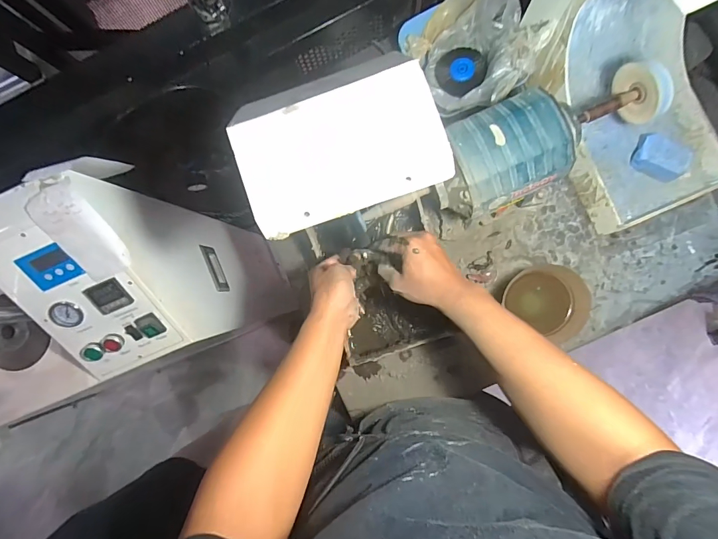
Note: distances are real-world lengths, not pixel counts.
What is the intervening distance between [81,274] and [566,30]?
29.84 inches

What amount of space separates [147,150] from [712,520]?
812mm

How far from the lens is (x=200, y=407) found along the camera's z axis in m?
1.449

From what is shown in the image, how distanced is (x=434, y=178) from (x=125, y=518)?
0.585 metres

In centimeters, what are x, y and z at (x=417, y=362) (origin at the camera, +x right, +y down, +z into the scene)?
(10.1, 16.1, 66.6)

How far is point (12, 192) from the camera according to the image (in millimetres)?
516

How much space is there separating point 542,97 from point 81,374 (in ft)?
2.733

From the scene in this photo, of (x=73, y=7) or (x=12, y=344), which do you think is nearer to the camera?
(x=12, y=344)

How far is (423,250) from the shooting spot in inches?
19.18

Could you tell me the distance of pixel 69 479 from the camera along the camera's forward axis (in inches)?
56.41

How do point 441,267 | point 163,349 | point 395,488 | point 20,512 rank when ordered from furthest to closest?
point 20,512 > point 163,349 > point 441,267 > point 395,488

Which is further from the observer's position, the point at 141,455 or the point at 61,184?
the point at 141,455

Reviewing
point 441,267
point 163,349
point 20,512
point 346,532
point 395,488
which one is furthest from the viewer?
point 20,512

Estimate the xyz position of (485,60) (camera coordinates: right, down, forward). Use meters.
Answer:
(0.203, -0.335, 0.621)

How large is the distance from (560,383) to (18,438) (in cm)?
181.4

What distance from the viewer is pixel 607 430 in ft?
1.155

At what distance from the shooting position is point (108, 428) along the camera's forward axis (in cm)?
143.9

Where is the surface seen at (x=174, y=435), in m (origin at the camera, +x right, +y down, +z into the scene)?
(-0.677, 0.609, 1.414)

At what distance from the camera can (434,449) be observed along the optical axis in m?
0.365

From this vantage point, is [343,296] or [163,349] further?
[163,349]

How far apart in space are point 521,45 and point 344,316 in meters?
0.444

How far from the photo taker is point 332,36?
0.642m

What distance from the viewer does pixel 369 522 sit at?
299 millimetres
